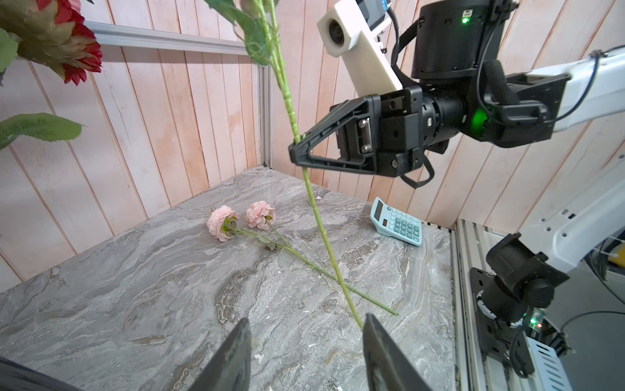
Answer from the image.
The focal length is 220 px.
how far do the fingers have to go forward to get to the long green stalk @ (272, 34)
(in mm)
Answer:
122mm forward.
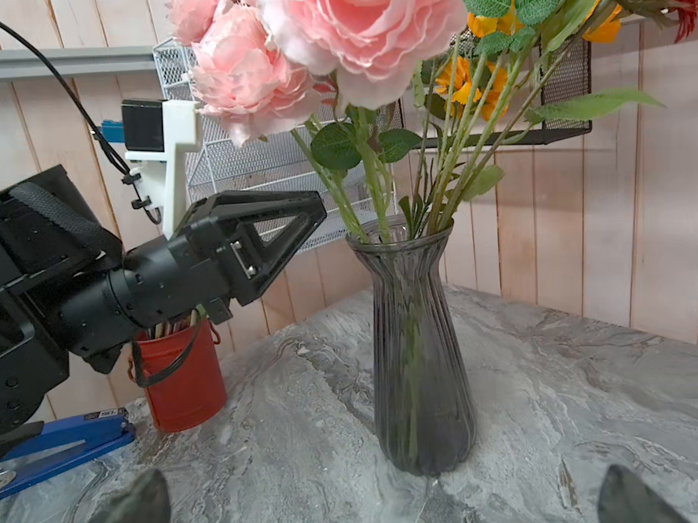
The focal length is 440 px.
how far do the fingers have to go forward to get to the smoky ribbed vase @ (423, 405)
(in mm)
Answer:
229mm forward.
